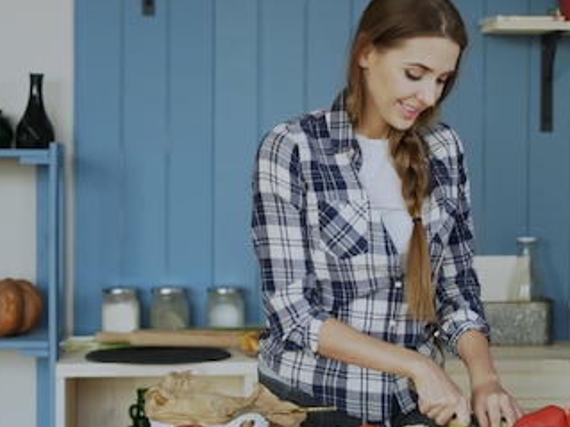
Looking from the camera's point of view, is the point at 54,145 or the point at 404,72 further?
the point at 54,145

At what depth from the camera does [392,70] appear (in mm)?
2636

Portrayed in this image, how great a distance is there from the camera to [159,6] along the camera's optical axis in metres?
4.23

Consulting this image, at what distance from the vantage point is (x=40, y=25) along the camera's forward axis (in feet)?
13.9

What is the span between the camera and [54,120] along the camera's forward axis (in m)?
4.23

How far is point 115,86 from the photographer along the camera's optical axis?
13.9ft

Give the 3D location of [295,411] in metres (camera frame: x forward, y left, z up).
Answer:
(2.61, -0.02, -0.34)

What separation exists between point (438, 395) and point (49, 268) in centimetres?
188

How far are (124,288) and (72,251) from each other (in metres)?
0.18

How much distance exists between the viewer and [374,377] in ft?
8.94

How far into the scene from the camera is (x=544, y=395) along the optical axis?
12.8 feet

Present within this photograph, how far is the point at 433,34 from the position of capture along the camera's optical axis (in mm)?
2611

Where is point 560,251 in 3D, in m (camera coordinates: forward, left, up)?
(4.32, -0.78, -0.11)

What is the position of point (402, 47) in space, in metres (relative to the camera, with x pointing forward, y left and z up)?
(2.63, -0.20, 0.29)

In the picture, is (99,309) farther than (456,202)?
Yes

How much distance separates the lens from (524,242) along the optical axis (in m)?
4.22

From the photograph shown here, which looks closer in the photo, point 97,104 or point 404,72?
point 404,72

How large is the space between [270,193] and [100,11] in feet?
5.61

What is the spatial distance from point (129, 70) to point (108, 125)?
164 millimetres

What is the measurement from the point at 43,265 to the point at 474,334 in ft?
5.86

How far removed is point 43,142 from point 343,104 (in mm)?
1497
